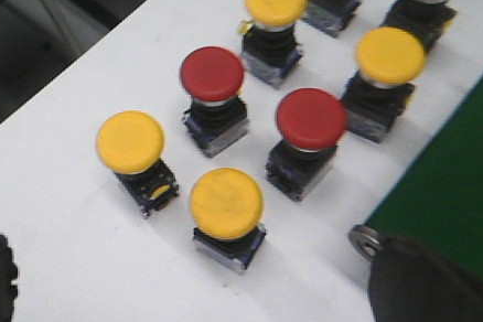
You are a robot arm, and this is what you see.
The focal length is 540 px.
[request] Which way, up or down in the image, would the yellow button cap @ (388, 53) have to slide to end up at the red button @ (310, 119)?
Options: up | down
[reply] down
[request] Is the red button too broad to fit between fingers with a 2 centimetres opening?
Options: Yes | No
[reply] Yes
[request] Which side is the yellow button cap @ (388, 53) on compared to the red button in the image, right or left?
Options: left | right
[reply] right
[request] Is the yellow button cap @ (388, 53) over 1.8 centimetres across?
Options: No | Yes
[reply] Yes
